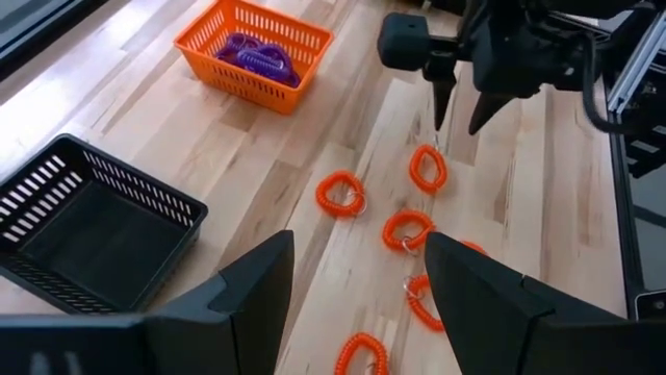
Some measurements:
Prompt: What's the distance to the spot at 490,151 from the camera position? Use centimeters.
Response: Somewhere near 43.6 cm.

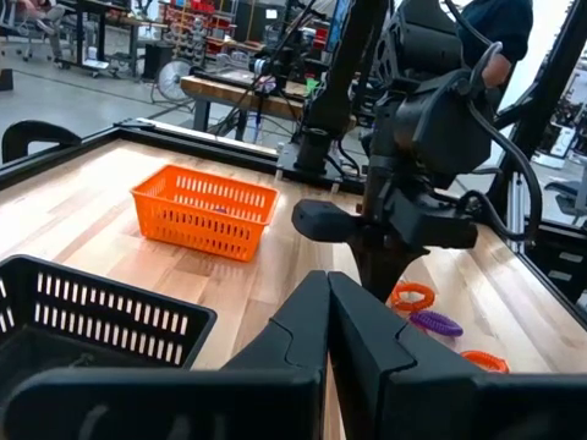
Prompt: What's the distance to the spot at 163,171 from the camera position? Use centimeters.
Response: Somewhere near 50.4 cm.

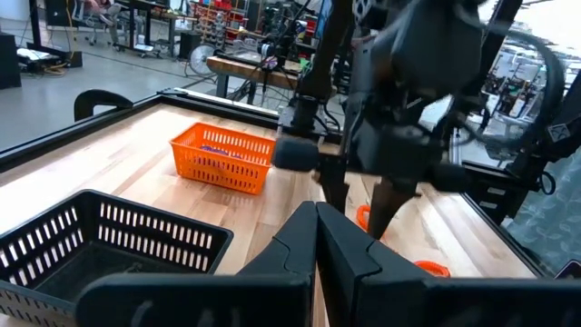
Prompt: What's the distance to the spot at 229,236 from the camera position? Use centimeters.
Response: Somewhere near 27.0 cm.

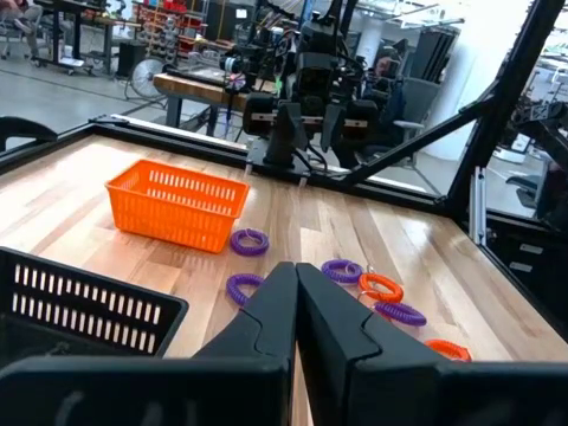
Prompt: What's the distance to the spot at 42,224 from the camera position? Use centimeters.
Response: Somewhere near 41.2 cm.

